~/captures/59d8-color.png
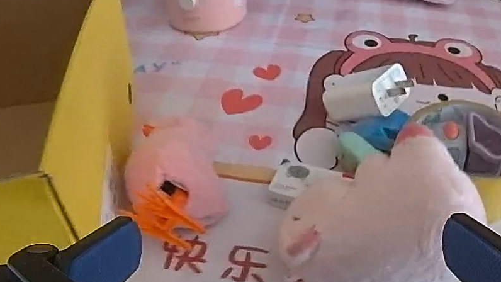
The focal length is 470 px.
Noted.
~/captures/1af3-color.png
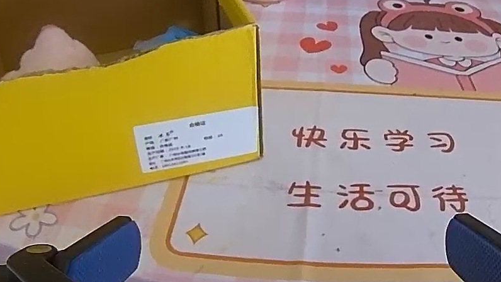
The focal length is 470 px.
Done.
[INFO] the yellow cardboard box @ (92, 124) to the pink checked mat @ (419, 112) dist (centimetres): 27.4
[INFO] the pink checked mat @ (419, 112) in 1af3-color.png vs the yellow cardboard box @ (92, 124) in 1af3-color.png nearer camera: yellow cardboard box
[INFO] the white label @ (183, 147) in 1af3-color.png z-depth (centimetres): 32.6
